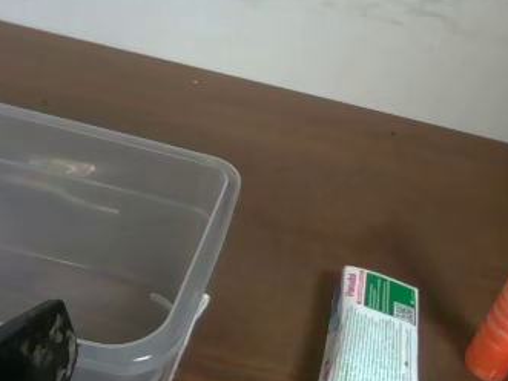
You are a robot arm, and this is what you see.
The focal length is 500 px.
the container near [5, 208] distance from fingertips: 27cm
